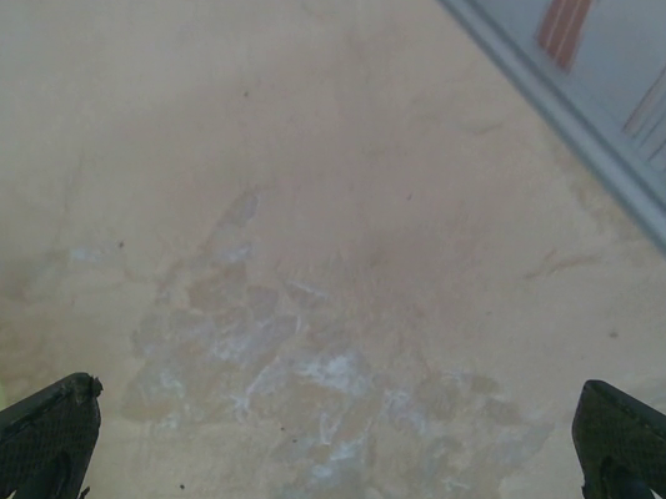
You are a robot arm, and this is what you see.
how far past the point at <263, 300> is the point at <178, 86>, depth-wise
Measure in centimeters.
Roughly 5.8 cm
how far past the point at <480, 356> is the point at <126, 252>, depth-wise
Measure in centimeters.
Roughly 3.3 cm
how far past the point at <128, 431> is the point at <546, 76>, depth-wise
Measure in centimeters.
Roughly 9.4 cm
From where this photo was taken, how far away is the point at <492, 431> in centimeters?
Roughly 19.2 cm
Please estimate how far the point at <492, 431> lies from the point at <126, 252>. Measure in centimeters.
Roughly 18.1 cm
